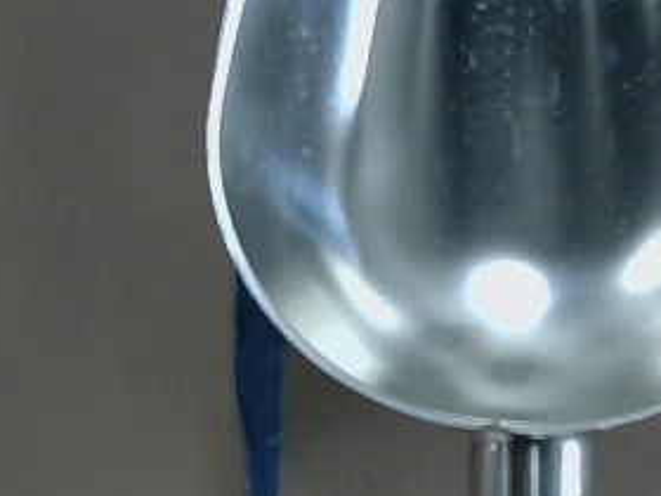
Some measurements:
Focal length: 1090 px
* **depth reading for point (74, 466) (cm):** 21.8
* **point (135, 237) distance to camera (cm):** 21.8
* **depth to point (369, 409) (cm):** 20.9
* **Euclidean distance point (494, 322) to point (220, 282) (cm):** 5.9
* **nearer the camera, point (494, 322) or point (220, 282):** point (494, 322)
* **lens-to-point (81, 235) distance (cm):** 22.0
